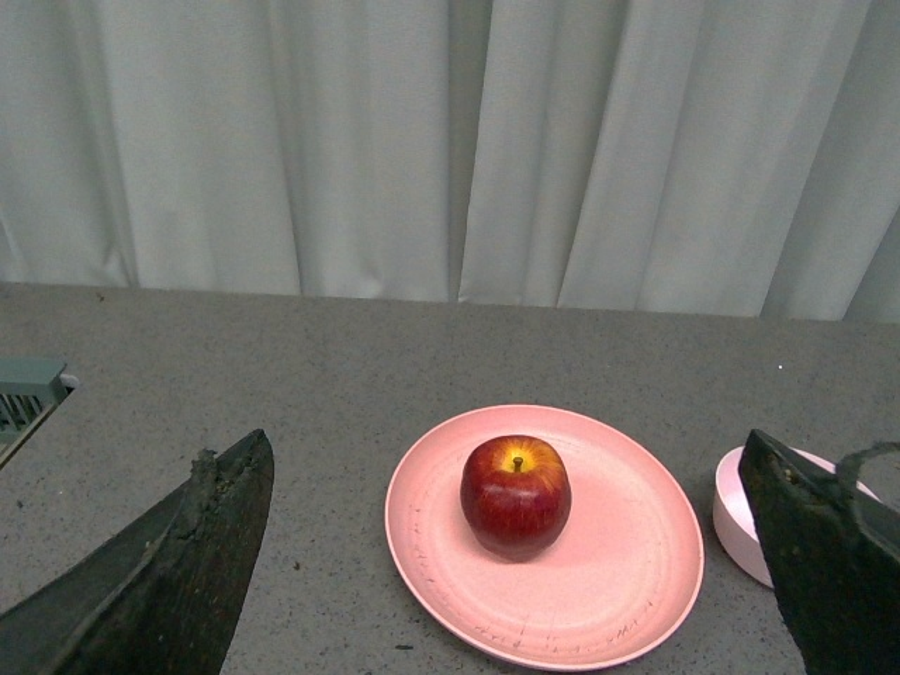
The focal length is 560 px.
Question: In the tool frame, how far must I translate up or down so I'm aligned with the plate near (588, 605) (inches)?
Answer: The up/down move of the end effector in its own frame that lines it up with the plate near (588, 605) is 10.7 in down.

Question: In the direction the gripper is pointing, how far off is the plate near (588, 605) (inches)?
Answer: The fingertips would draw level with the plate near (588, 605) after a forward move of 6.2 in.

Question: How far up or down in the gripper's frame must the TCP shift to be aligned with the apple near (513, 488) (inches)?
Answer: The up/down move of the end effector in its own frame that lines it up with the apple near (513, 488) is 7.8 in down.

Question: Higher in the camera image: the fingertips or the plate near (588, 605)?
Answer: The fingertips are higher in the camera image.

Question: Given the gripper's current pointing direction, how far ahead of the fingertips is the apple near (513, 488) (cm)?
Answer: The axial distance from the jaws to the apple near (513, 488) is 19.3 cm.

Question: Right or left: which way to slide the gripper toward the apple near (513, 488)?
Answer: In the photo, the apple near (513, 488) is found to the right of the gripper.

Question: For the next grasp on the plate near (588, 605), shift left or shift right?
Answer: The lateral correction needed for the plate near (588, 605) is to the right.

